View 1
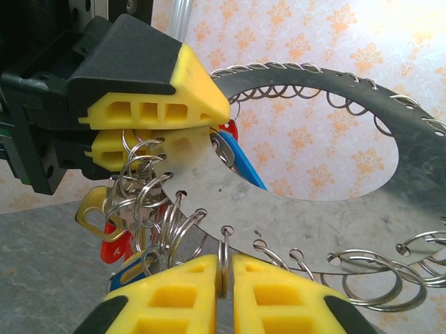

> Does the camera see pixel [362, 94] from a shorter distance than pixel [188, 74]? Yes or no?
No.
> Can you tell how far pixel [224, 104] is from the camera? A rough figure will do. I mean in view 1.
13 centimetres.
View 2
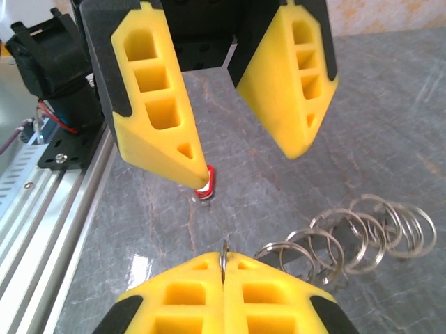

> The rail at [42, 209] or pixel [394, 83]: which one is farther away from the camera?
Pixel [394, 83].
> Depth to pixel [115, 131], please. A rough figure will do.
9 centimetres.
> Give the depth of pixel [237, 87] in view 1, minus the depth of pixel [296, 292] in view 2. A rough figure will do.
10 centimetres.
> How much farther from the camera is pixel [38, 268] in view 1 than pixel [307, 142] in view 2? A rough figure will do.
31 centimetres.
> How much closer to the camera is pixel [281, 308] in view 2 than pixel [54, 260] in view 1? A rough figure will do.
40 centimetres.
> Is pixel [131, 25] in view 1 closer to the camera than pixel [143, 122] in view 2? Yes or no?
No.
